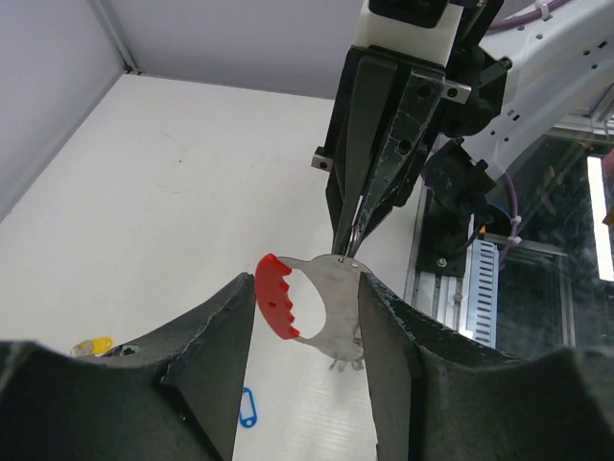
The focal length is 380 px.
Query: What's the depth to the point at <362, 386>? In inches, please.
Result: approximately 18.9 inches
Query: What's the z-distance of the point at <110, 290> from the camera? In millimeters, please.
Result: approximately 575 millimeters
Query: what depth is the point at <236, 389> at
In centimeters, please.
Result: approximately 11.1 centimeters
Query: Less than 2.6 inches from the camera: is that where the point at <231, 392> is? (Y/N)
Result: N
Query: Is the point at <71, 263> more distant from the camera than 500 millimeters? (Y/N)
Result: Y
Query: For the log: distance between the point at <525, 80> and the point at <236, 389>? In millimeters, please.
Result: approximately 380 millimeters
